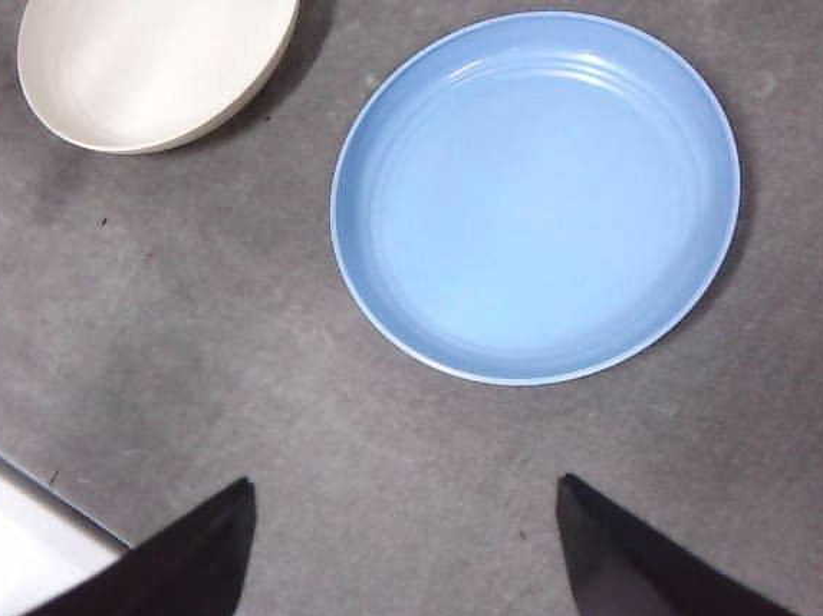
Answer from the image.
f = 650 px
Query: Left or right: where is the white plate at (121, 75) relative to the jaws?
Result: I'm going with left.
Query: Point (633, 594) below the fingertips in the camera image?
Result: Yes.
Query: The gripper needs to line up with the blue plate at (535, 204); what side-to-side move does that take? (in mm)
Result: Maybe 68 millimeters right.
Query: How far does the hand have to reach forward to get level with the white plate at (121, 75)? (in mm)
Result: I'd say 356 millimeters.
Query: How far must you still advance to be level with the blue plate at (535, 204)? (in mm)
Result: Around 241 millimeters forward.
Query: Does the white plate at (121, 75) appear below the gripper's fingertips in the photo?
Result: No.
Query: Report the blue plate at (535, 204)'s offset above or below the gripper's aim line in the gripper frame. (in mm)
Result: The blue plate at (535, 204) is 16 millimeters up.
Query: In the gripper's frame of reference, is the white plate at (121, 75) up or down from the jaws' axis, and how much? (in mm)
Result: The gripper should go 81 millimeters up.
